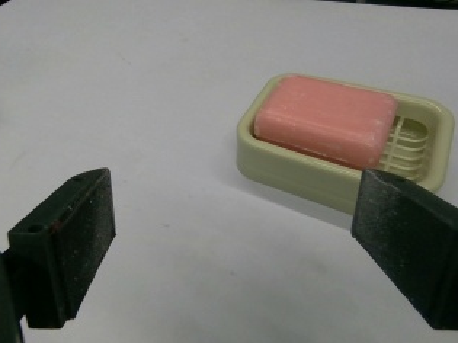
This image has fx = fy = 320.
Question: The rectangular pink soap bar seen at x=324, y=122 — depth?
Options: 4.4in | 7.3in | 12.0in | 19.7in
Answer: 7.3in

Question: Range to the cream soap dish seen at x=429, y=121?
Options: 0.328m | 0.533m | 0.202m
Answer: 0.202m

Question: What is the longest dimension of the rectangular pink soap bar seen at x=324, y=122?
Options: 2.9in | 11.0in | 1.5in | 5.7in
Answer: 2.9in

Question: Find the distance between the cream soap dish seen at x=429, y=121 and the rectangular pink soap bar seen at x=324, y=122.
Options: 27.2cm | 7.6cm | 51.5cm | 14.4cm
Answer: 7.6cm

